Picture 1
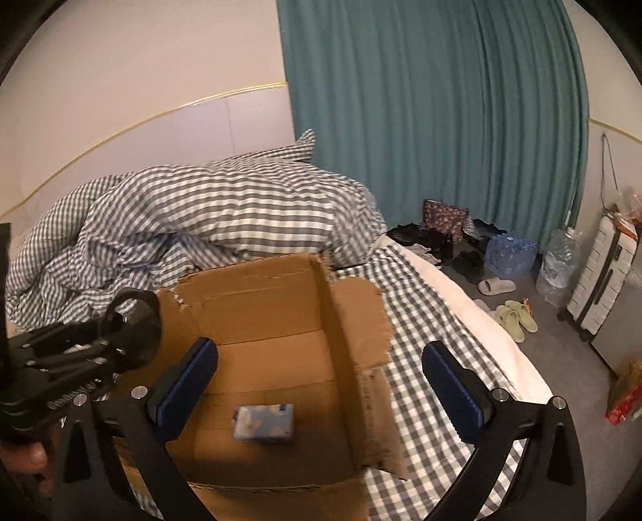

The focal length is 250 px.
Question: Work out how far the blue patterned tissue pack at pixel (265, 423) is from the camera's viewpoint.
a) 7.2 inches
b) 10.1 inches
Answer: b)

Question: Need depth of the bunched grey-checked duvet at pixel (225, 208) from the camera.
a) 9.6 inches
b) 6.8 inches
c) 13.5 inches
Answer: c)

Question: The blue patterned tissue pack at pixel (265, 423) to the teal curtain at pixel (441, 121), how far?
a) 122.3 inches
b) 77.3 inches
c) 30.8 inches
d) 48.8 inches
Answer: b)

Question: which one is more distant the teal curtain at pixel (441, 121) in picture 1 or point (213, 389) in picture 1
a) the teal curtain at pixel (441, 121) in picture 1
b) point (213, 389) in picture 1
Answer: a)

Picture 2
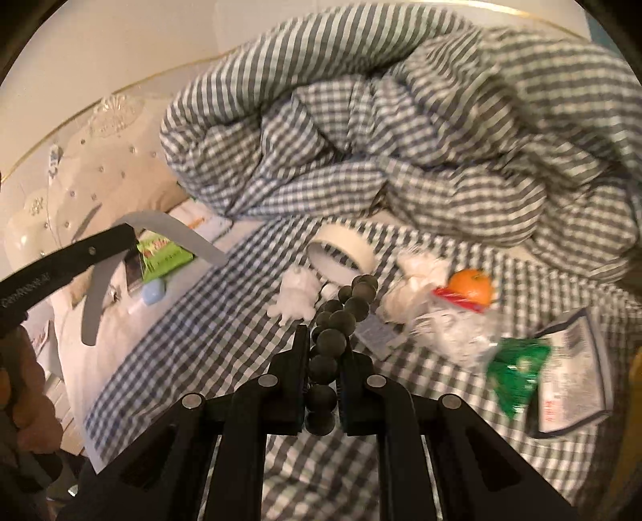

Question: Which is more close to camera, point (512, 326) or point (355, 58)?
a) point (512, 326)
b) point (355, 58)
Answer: a)

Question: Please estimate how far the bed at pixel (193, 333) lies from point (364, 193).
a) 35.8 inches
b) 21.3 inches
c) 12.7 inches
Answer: c)

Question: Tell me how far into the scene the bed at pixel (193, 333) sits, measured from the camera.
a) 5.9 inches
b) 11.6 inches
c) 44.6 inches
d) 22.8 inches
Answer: b)

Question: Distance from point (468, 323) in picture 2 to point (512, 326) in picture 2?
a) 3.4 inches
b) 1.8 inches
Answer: a)

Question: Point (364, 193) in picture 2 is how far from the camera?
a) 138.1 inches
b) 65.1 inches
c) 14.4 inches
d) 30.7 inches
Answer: c)

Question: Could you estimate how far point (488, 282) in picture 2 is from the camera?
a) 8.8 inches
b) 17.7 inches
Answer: a)

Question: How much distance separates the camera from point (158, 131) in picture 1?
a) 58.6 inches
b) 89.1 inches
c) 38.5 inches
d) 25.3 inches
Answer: c)

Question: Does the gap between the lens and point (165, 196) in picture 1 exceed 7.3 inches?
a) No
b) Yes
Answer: b)

